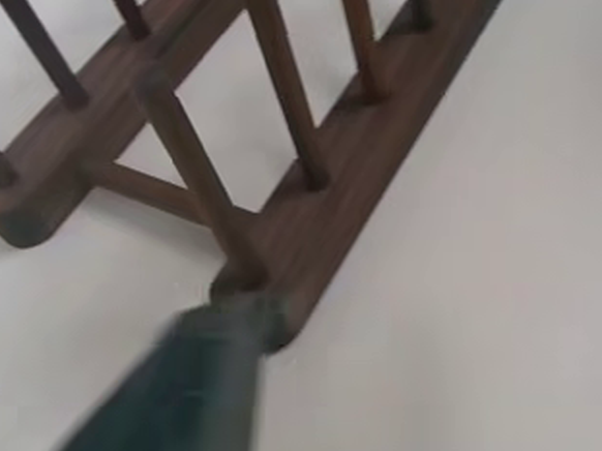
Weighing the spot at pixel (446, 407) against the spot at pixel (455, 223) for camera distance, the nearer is the spot at pixel (446, 407).
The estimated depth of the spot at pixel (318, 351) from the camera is 8.2 inches.
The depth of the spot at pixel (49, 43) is 9.4 inches.
